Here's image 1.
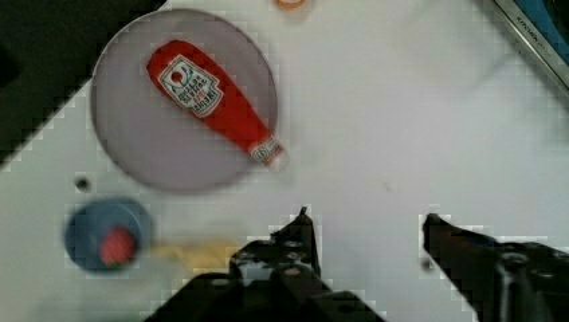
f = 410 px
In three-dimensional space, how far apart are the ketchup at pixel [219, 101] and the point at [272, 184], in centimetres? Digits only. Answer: 13.7
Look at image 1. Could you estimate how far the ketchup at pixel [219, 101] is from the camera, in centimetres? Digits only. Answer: 53.3
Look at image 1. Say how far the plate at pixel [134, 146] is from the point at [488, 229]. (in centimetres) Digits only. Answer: 50.3
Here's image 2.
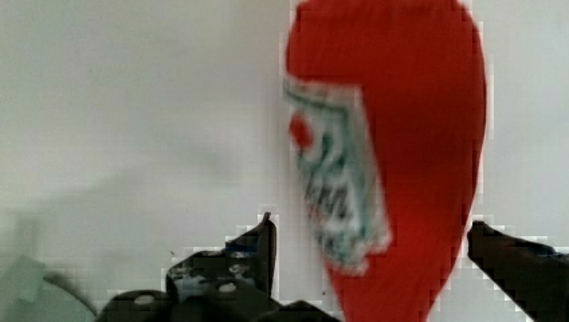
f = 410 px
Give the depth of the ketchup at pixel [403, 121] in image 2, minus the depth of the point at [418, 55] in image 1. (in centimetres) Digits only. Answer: -42.6
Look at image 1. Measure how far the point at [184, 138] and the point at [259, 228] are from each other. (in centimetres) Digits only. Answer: 16.2
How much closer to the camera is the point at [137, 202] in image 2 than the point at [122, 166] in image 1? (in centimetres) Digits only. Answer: 37.8
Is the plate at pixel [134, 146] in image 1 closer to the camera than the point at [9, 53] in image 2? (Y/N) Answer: N
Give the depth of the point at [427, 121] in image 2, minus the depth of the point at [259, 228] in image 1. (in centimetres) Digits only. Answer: -41.6
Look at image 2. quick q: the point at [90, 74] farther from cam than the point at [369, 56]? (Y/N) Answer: Y
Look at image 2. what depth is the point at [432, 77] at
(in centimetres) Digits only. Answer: 16.2
